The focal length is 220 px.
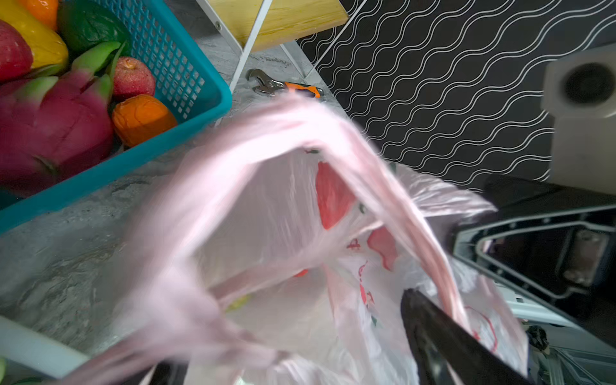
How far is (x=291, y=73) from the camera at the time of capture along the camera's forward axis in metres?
0.522

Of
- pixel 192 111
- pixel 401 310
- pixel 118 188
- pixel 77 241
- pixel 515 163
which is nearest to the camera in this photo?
pixel 401 310

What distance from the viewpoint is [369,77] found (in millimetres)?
570

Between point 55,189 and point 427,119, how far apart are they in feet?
2.097

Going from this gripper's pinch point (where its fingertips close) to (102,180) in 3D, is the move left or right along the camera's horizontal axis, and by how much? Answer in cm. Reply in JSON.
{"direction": "left", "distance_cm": 16.9}

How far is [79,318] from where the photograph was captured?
0.717 ft

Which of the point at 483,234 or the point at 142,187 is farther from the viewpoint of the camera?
the point at 142,187

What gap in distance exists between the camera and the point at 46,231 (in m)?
0.224

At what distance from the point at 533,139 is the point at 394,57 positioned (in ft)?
1.077

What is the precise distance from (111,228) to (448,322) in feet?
1.078

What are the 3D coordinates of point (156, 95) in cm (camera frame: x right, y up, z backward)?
(-21.8, 11.8, -32.0)

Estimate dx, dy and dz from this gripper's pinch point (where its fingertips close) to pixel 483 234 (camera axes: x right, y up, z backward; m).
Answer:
(0.097, 0.024, -0.020)

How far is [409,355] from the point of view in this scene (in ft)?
0.472

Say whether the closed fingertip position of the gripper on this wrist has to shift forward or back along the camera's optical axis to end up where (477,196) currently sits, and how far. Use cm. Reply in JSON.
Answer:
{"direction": "forward", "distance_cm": 2.8}

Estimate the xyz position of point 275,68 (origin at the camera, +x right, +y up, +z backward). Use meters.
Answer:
(-0.062, 0.243, -0.498)

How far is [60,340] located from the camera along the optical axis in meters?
0.208

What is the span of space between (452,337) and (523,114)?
21.89 inches

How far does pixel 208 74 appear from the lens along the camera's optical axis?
270mm

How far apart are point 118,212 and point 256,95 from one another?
298mm

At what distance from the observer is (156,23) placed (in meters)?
0.271

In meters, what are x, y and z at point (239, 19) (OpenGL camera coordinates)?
(-0.073, 0.172, -0.246)

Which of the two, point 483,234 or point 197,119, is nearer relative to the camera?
point 483,234

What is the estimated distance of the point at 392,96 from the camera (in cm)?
55.8

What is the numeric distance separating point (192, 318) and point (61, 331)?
0.247 meters

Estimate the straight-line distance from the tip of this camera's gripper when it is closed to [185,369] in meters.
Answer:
0.048

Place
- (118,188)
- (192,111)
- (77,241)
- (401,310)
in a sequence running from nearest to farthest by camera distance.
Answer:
(401,310), (77,241), (118,188), (192,111)
